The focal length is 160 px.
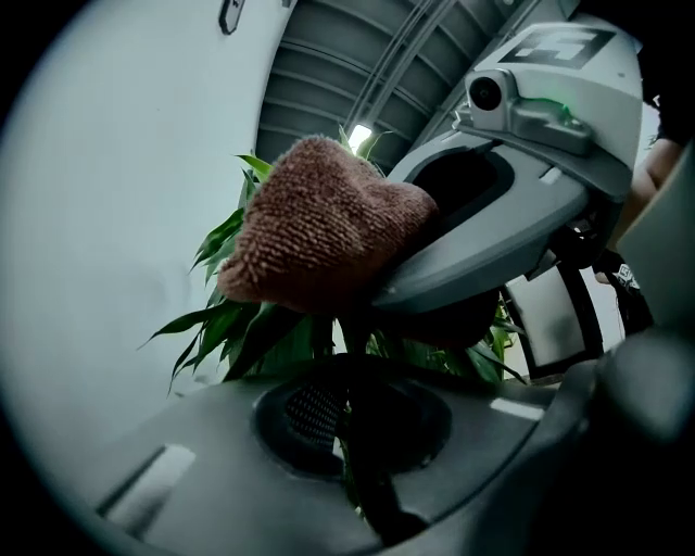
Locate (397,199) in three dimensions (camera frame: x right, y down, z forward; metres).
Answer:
(0.020, -0.029, 0.059)

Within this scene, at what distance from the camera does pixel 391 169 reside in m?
2.11

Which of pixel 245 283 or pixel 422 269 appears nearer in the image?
pixel 245 283

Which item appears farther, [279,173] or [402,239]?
[402,239]

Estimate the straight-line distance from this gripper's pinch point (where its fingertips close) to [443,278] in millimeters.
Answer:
79

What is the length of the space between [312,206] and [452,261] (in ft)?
0.18

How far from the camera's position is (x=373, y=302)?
2.85 inches

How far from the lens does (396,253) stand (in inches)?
2.57

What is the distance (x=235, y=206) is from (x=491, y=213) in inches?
40.50

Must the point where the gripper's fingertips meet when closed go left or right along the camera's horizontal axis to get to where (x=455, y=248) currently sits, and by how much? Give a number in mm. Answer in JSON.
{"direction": "right", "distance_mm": 35}

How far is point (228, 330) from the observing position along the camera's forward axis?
0.19 metres

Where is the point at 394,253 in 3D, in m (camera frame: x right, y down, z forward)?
(0.019, -0.008, 0.064)

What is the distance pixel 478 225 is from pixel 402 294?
0.143 feet

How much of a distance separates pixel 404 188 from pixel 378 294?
0.05 meters

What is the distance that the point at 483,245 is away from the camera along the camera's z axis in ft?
0.17

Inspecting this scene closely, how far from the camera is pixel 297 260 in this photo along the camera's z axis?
4.4cm

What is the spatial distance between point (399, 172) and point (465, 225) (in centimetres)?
7.4

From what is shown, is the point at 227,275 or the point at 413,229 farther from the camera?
the point at 413,229

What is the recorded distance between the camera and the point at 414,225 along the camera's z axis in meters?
0.06

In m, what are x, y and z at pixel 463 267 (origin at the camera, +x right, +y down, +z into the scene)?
(0.043, -0.002, 0.054)

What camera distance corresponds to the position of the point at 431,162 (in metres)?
0.09

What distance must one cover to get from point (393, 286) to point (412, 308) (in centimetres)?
1.5

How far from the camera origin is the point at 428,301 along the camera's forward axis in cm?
6.7

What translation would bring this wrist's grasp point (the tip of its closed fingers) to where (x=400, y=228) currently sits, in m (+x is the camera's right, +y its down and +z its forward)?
(0.012, -0.071, -0.051)
